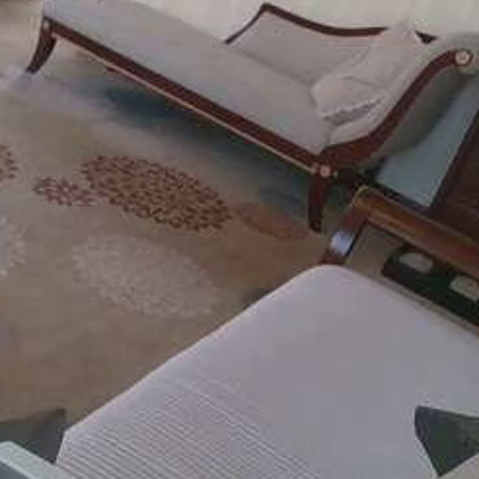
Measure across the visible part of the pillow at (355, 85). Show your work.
Real size ~ 52.2 cm
Edge pixels: (318, 113), (420, 38)
Apparent size = sqrt((420 - 318)**2 + (113 - 38)**2) = 127 px
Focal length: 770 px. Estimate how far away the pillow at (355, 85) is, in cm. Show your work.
Distance from the camera = focal length * real size / apparent size = 770 * 52.2 / 127 = 316.5 cm
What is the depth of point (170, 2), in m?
3.921
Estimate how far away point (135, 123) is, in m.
3.428
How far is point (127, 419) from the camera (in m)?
0.954
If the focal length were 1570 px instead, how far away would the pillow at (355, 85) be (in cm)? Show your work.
Distance from the camera = focal length * real size / apparent size = 1570 * 52.2 / 127 = 645.3 cm
